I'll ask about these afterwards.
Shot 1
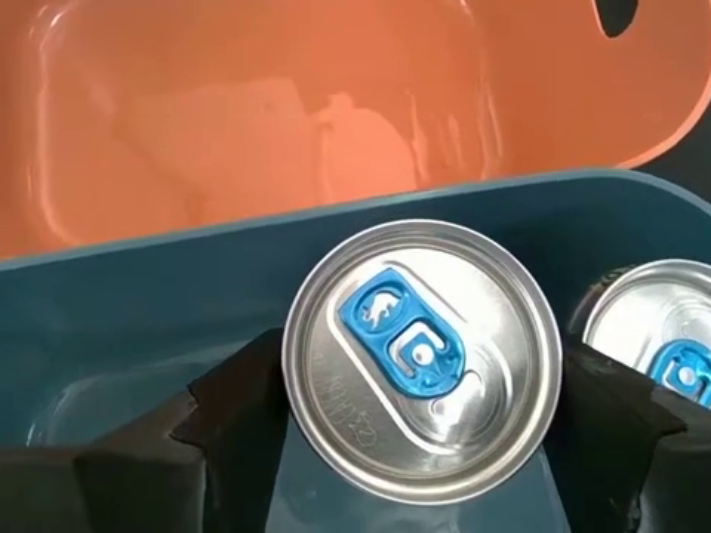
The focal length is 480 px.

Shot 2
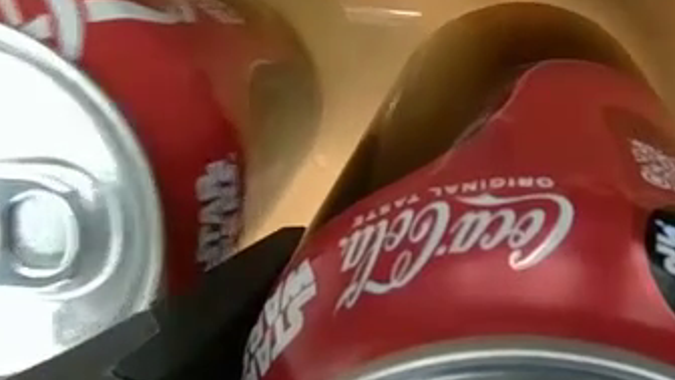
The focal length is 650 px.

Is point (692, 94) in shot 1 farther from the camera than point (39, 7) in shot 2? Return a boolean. True
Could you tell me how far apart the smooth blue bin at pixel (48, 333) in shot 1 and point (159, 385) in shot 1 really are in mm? 67 mm
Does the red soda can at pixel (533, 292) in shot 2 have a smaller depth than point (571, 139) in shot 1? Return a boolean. True
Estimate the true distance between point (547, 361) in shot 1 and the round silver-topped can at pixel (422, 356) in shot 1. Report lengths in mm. 23 mm
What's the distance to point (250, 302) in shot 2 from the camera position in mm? 84 mm
